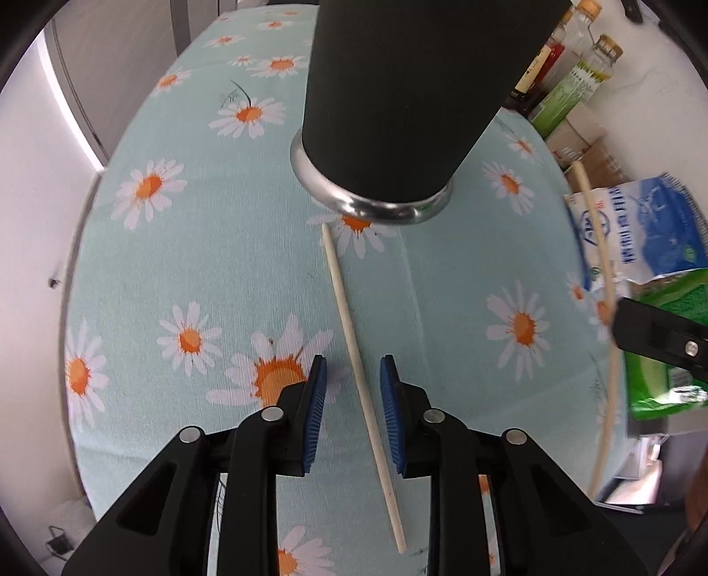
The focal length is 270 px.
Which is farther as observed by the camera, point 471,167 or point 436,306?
point 471,167

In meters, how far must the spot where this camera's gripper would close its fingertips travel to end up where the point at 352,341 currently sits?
0.014

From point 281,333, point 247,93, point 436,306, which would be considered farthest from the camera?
point 247,93

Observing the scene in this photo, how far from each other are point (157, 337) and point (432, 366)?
0.149 metres

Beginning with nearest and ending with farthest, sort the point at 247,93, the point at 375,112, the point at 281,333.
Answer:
the point at 375,112, the point at 281,333, the point at 247,93

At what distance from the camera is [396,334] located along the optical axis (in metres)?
0.142

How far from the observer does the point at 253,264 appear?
0.139m

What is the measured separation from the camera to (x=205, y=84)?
18.1 centimetres

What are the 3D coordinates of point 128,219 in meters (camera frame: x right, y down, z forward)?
(-0.150, -0.051, 0.129)

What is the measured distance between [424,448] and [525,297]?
149 millimetres

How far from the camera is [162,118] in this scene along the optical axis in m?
0.159

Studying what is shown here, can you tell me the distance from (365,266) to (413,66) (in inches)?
4.13

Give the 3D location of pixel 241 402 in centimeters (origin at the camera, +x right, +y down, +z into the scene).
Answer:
(-5.5, 5.1, 11.6)

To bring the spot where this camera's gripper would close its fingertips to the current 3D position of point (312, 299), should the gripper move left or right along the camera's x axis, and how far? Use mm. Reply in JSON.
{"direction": "left", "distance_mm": 22}

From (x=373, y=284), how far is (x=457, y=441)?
0.319 ft

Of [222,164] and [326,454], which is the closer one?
[326,454]

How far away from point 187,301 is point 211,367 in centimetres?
3.7

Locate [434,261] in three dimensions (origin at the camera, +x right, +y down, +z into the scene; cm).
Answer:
(4.8, -2.1, 16.1)

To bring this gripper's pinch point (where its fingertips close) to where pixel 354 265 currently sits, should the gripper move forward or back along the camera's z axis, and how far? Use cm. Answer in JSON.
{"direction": "forward", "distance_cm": 1.9}

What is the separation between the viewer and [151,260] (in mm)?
126

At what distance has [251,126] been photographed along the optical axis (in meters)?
0.169

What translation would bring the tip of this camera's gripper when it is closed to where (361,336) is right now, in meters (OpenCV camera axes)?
(0.003, -0.014, 0.008)

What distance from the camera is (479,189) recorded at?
19.2 cm

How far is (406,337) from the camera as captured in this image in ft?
0.468

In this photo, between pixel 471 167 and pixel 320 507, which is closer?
pixel 320 507

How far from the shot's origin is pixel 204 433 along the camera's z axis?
68 millimetres

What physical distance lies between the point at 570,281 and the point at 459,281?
0.129 meters
